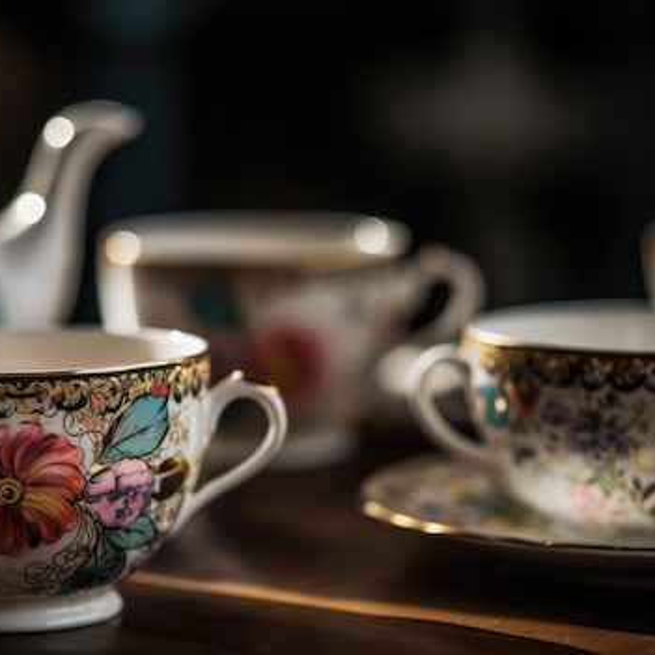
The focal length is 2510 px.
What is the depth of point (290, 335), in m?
0.749
